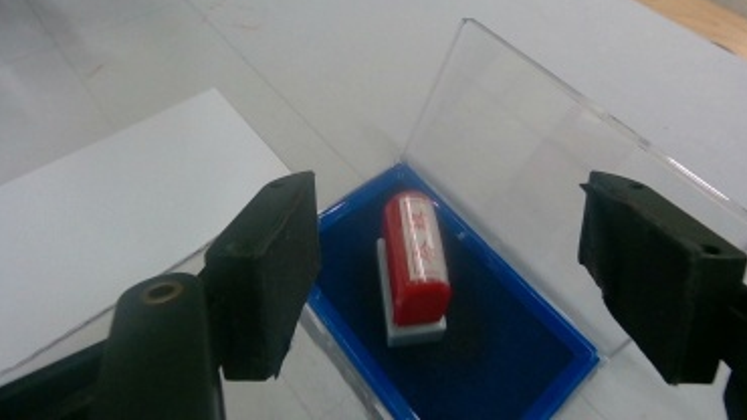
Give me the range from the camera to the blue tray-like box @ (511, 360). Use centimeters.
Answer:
18.3 centimeters, roughly.
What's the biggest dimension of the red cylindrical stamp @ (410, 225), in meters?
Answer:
Approximately 0.049 meters.
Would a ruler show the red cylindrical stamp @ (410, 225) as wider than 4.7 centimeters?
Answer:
Nope.
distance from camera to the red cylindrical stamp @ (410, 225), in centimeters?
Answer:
The camera is 15.8 centimeters from the red cylindrical stamp @ (410, 225).
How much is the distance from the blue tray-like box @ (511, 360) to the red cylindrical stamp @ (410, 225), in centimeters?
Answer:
Around 7.7 centimeters.
